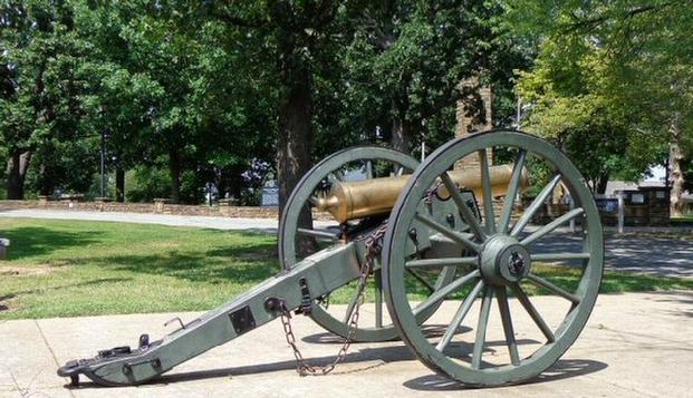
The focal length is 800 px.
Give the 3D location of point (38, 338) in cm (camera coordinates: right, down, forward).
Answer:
(-257, 116, 669)

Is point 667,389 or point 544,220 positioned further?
point 544,220

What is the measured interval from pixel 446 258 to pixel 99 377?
2381 millimetres

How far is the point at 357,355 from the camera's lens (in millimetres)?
6262

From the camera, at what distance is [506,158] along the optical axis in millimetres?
36188

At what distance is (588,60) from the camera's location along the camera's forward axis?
21.6 meters

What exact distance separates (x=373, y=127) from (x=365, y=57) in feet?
27.9

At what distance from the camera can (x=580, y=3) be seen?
11742mm

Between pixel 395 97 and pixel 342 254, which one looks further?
pixel 395 97

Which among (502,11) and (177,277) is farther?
(502,11)

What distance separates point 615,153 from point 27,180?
42228 mm

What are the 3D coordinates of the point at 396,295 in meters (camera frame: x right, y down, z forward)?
(0.29, 0.56, 4.62)

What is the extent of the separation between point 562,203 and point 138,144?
21553mm

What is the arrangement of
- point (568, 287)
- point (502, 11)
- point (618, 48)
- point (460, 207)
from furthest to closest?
point (502, 11)
point (618, 48)
point (568, 287)
point (460, 207)

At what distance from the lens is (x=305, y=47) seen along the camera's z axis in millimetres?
13703

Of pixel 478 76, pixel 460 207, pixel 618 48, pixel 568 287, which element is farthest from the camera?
pixel 478 76

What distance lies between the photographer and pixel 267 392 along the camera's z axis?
493 centimetres

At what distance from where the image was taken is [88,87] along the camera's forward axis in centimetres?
4144

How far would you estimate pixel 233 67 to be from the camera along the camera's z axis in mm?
14734

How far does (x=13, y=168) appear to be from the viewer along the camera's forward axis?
46.7 m

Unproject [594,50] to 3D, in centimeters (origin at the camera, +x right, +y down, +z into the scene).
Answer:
(521, -312, 1688)

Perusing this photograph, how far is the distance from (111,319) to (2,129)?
125ft

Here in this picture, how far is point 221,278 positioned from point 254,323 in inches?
272
